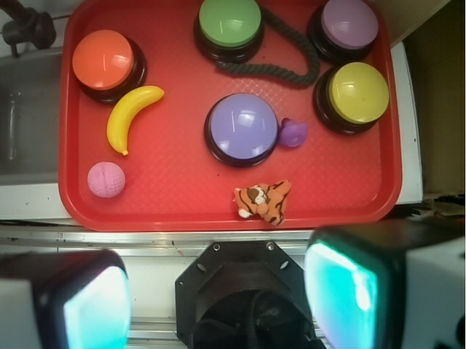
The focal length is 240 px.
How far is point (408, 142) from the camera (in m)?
0.302
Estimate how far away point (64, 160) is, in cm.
27.7
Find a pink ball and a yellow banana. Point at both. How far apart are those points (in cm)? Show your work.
Pink ball: pixel (106, 179), depth ≈ 25.4 cm
Yellow banana: pixel (132, 115), depth ≈ 28.0 cm
Offset in the image plane ≈ 7.7 cm
Depth offset = 28.0 - 25.4 = 2.6 cm
Total distance = √(offset in the image plane² + depth offset²) = √(7.7² + 2.6²) = 8.1 cm
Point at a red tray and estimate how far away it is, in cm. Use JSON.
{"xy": [183, 207], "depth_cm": 29.2}
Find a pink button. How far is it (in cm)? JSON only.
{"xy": [349, 25], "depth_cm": 27.9}
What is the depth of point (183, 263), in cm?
28.7
